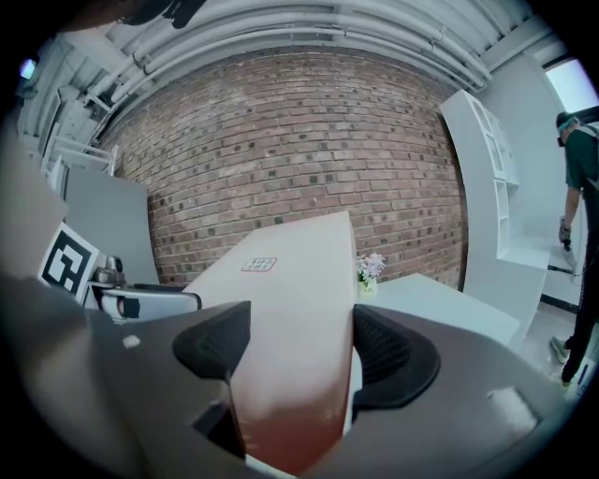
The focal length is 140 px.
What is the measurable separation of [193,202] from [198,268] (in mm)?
360

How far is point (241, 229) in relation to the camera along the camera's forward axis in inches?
26.17

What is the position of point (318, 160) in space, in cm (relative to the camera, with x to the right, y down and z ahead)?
(8.1, -38.0, 64.8)

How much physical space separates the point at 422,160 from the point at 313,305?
42.48 inches

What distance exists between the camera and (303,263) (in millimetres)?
123

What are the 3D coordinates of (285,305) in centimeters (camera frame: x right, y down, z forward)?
(-1.2, 5.0, 9.8)

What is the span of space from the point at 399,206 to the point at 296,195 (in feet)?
1.85

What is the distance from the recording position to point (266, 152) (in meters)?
0.64

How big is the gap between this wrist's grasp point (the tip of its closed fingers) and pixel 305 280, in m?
0.02

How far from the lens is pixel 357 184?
0.67 meters

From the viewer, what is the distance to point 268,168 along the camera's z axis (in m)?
0.64

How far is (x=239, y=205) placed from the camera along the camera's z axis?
65.4 centimetres

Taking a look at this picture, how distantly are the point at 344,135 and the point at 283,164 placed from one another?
369 millimetres

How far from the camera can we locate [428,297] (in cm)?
45.9

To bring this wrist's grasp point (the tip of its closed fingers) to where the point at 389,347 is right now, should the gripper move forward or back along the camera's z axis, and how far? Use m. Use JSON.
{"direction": "back", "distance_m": 0.056}

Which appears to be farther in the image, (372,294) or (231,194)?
(231,194)

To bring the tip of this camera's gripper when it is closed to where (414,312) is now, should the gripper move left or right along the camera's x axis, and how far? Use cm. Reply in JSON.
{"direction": "right", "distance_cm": 42.0}

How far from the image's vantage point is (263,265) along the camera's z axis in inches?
5.30

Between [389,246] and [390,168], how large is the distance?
0.43 metres

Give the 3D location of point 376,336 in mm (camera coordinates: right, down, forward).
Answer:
(39, 52, 60)

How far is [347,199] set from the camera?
26.42 inches

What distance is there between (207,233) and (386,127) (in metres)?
1.18

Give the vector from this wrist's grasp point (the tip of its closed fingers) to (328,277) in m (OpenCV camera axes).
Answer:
(0.028, -0.021, 0.001)
